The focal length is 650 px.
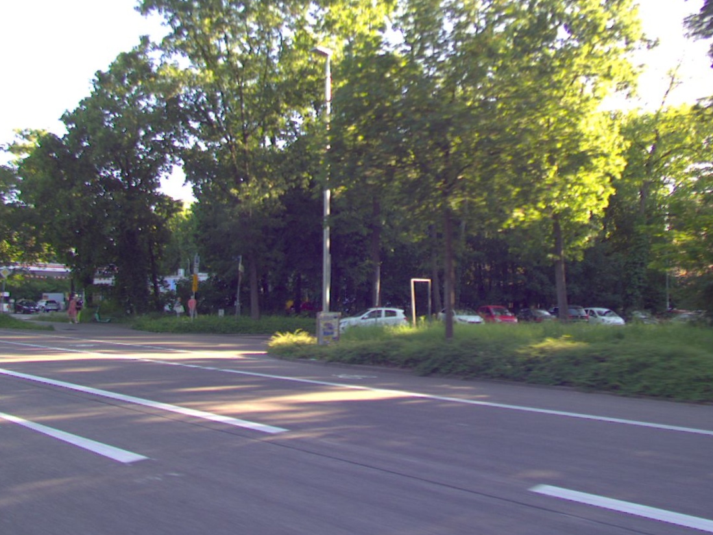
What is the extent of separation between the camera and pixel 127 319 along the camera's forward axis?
4204 cm

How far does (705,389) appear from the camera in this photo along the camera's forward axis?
10.4 metres

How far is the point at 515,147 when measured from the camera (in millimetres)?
12710

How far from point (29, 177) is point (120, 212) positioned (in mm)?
11319

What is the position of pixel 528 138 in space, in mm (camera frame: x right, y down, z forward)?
(3370, -2455, 12708)

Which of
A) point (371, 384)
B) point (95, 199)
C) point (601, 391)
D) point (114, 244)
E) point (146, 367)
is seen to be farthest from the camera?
point (114, 244)

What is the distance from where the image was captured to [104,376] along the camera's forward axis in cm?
1279

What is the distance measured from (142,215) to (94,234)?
27.3 ft

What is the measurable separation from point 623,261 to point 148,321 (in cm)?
3570

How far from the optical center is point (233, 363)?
1719cm

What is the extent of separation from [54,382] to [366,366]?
6.81 metres

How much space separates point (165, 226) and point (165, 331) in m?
8.36

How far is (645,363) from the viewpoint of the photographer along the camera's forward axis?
11333 millimetres

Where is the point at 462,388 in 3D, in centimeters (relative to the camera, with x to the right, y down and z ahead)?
(198, 219, 1201)

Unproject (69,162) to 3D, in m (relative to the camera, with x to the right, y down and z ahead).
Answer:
(-17.56, -6.23, 39.77)

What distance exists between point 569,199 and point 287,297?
3172 cm

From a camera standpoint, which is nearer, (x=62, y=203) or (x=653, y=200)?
(x=62, y=203)

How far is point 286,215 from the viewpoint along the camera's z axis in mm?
43328

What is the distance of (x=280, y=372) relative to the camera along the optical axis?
14.6m

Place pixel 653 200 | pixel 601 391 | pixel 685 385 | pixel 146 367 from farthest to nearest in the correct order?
1. pixel 653 200
2. pixel 146 367
3. pixel 601 391
4. pixel 685 385

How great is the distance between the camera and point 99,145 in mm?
31912

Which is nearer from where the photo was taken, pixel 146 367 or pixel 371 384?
pixel 371 384

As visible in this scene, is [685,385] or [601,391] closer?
[685,385]
